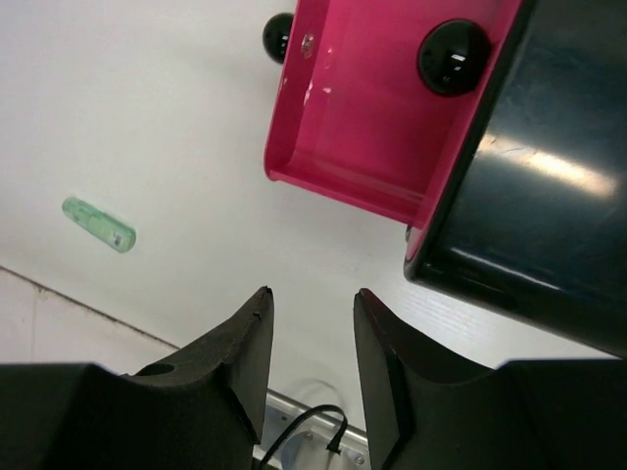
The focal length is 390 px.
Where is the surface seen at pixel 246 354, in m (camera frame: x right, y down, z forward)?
(-0.017, 0.027, 0.089)

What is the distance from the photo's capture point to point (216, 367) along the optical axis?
0.246ft

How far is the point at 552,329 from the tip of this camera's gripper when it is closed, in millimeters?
101

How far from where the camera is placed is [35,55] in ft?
1.209

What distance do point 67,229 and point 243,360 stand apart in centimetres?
42.5

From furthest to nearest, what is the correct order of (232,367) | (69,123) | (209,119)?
(69,123), (209,119), (232,367)

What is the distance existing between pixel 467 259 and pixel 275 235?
0.236m

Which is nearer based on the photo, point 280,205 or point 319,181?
point 319,181

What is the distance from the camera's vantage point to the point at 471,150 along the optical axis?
141 mm

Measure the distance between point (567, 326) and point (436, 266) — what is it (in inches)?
2.26

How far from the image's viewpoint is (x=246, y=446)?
0.091 meters

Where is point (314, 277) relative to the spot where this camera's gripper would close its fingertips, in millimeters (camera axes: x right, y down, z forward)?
(-3, 14, 221)

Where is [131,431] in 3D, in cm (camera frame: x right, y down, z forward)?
(-2.1, 2.1, 4.2)

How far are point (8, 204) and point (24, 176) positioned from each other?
0.148 ft

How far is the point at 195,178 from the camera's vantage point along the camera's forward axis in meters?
0.368

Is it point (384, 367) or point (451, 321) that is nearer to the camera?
point (384, 367)

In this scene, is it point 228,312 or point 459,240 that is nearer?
point 459,240

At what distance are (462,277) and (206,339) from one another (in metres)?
0.108

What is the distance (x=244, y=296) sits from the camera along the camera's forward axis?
15.50 inches

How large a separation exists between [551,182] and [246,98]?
0.268 meters

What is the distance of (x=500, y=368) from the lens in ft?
0.132

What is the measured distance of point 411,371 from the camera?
7.0 centimetres

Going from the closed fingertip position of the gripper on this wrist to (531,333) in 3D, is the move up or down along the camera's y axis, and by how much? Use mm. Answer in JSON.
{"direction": "down", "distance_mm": 61}

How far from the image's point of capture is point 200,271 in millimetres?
397

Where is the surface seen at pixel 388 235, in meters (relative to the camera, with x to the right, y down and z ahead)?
(0.060, -0.004, 0.342)

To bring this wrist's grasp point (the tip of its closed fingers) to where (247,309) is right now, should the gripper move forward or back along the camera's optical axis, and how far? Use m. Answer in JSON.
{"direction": "back", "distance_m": 0.030}

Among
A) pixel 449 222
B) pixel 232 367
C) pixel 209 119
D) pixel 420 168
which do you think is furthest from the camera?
pixel 209 119
